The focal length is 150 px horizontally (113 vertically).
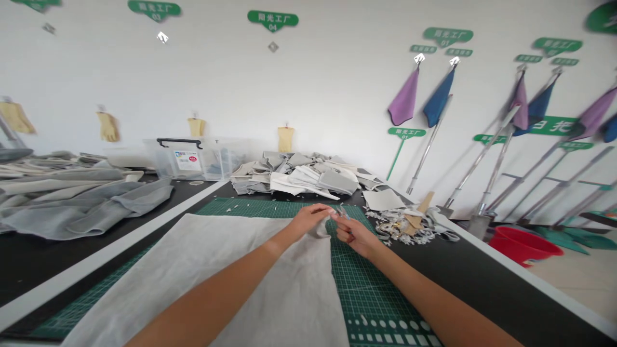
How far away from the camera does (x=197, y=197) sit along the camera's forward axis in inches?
25.73

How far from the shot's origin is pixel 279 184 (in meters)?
0.719

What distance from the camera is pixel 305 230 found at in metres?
0.351

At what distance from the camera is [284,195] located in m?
0.706

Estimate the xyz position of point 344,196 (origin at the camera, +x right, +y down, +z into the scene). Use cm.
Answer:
(19.6, 16.5, 75.0)

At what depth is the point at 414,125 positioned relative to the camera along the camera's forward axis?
1.242 meters

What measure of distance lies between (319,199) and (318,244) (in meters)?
0.345

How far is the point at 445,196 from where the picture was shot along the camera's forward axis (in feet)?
4.808

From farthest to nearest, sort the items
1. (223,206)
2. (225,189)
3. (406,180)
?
(406,180), (225,189), (223,206)

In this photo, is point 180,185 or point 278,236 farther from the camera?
point 180,185

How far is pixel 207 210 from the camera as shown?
548 mm

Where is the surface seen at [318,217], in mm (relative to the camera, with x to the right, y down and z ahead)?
(34, 158, 391)

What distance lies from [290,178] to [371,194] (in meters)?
0.435

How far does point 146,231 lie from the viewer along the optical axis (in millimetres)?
418

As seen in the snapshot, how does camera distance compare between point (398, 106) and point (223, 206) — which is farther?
point (398, 106)

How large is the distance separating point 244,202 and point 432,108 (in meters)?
1.615

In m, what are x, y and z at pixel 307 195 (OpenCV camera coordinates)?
(0.011, 0.151, 0.737)

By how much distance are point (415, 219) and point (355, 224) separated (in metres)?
0.325

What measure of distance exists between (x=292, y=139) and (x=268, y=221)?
1022 millimetres

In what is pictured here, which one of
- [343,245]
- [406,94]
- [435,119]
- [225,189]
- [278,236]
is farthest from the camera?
[435,119]

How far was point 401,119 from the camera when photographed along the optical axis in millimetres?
1205

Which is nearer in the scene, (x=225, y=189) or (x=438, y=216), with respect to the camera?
(x=438, y=216)

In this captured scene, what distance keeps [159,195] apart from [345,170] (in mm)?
942
